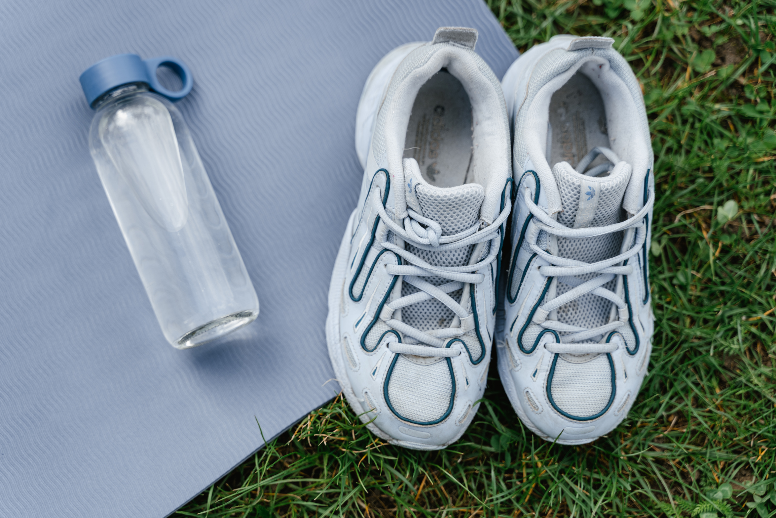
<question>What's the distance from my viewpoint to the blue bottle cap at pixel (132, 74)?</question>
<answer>About 44 cm.</answer>
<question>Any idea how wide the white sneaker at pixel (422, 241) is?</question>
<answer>About 10 cm.</answer>
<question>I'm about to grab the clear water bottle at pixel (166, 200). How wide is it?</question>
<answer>About 7 cm.</answer>
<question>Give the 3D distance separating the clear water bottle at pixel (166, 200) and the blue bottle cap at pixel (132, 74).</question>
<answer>About 9 cm.</answer>
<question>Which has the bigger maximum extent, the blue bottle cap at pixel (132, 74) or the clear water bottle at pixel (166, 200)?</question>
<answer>The clear water bottle.</answer>
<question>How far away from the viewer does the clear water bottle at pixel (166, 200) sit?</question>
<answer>About 47 cm.</answer>
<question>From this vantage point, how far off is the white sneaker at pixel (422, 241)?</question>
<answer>About 40 cm.</answer>
